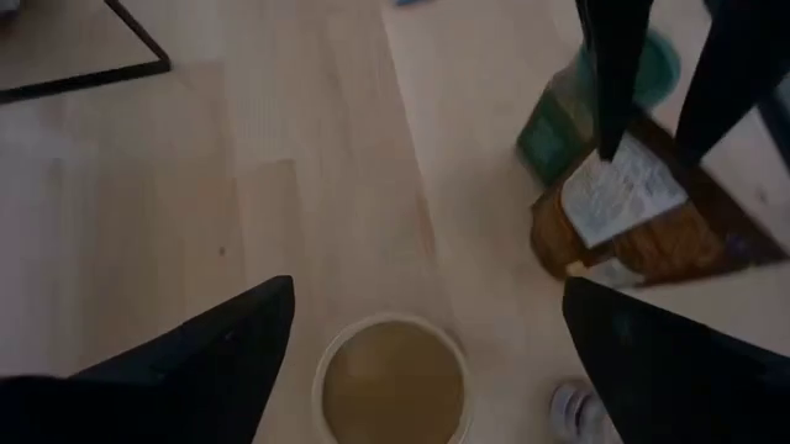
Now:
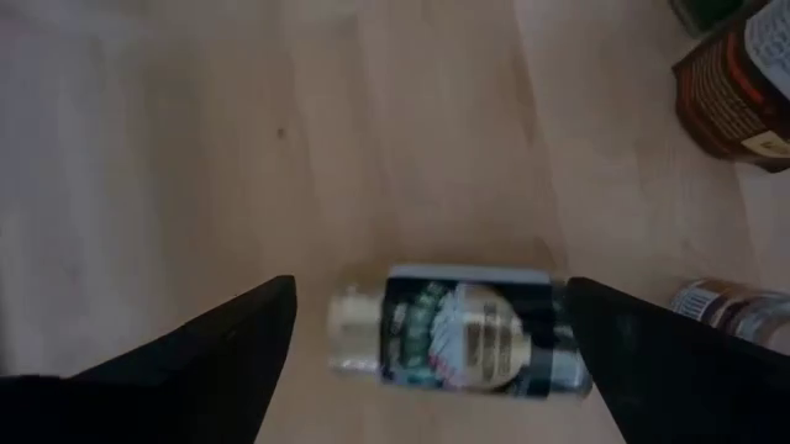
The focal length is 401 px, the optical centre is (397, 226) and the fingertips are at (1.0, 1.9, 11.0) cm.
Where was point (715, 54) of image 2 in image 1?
[551, 202]
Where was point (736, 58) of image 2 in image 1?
[558, 206]
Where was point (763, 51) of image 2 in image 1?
[570, 204]
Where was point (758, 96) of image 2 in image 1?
[570, 235]
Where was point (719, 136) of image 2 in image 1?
[554, 261]
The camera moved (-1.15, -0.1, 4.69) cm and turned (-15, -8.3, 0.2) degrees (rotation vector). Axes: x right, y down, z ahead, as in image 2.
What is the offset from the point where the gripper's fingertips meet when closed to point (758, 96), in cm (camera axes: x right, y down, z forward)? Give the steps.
In image 1: (570, 235)
Lens distortion: small
Without the rotation = (570, 235) rotated by (15, 8.3, -0.2) degrees = (651, 124)
Shift in x = 651 - 758 = -107 px
Pixels from centre = 651 - 397 = 254 px
Depth = (focal length × move right - pixels from centre × move ahead) / shift = (401 × (-1.15) - 254 × 4.69) / (-107) = (-461.15 - 1191.26) / (-107) = -1652.41 / (-107) = 15.4 cm
Right of the camera = (x - centre x) × depth / focal length = (758 - 397) × 15.4 / 401 = 13.9 cm
Down from the camera = (y - centre y) × depth / focal length = (96 - 226) × 15.4 / 401 = -5.0 cm
From the fingertips = (right, down, depth) - fingertips = (13.9, -5.0, 15.4) - (1.0, 1.9, 11.0) = (12.9, -6.9, 4.4) cm
Would the fingertips close on that exact spot? no
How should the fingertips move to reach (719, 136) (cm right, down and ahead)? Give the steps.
In image 1: (554, 261)
Lens distortion: small
Without the rotation = (554, 261) rotated by (15, 8.3, -0.2) degrees = (628, 153)
Shift in x = 628 - 719 = -91 px
Pixels from centre = 628 - 397 = 231 px
Depth = (focal length × move right - pixels from centre × move ahead) / shift = (401 × (-1.15) - 231 × 4.69) / (-91) = (-461.15 - 1083.39) / (-91) = -1544.54 / (-91) = 17.0 cm
Right of the camera = (x - centre x) × depth / focal length = (719 - 397) × 17.0 / 401 = 13.7 cm
Down from the camera = (y - centre y) × depth / focal length = (136 - 226) × 17.0 / 401 = -3.8 cm
From the fingertips = (right, down, depth) - fingertips = (13.7, -3.8, 17.0) - (1.0, 1.9, 11.0) = (12.7, -5.7, 6.0) cm
Would the fingertips close on that exact spot? no
